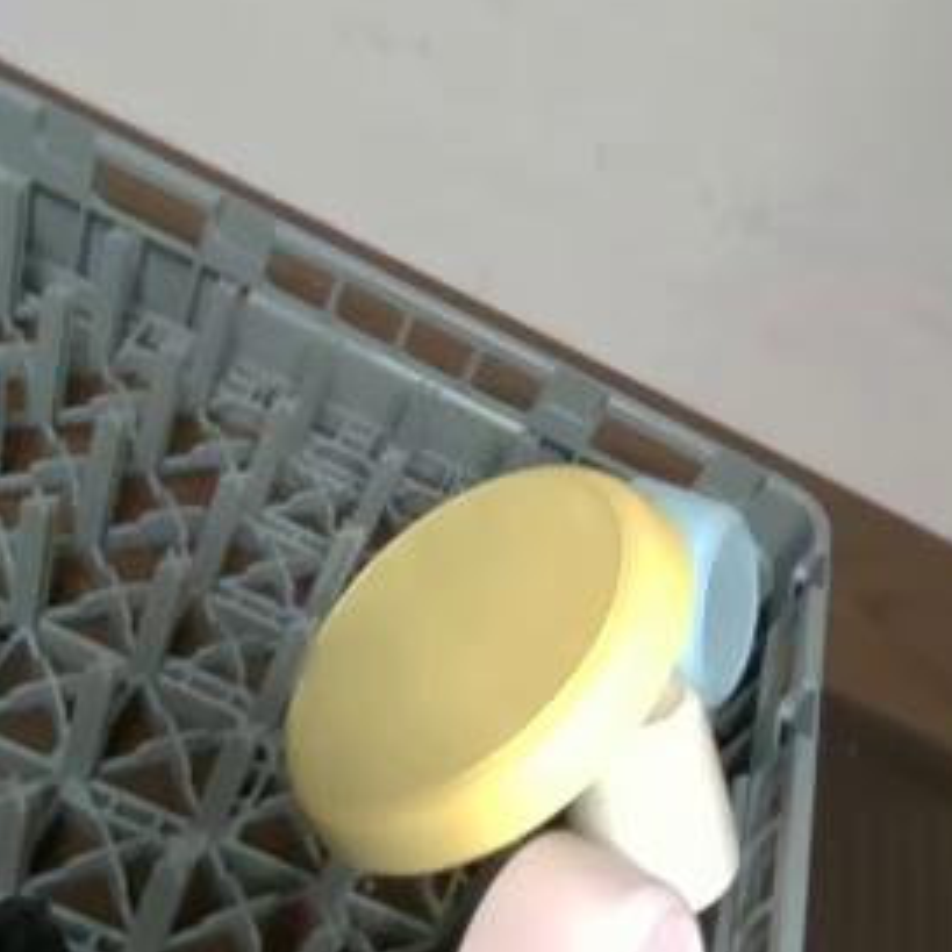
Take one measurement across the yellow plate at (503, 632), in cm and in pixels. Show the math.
True size ~ 16.8 cm
Opposite edges: (331, 844), (637, 495)
Size in pixels = sqrt((637 - 331)**2 + (844 - 495)**2) = 464 px
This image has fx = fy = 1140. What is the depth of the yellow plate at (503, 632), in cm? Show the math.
Distance = focal length * true size / size in pixels = 1140 * 16.8 / 464 = 41.3 cm
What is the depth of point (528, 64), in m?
0.656
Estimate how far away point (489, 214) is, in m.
0.720
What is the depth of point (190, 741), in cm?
46.1
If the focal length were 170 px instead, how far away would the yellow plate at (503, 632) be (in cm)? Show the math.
Distance = focal length * true size / size in pixels = 170 * 16.8 / 464 = 6.2 cm
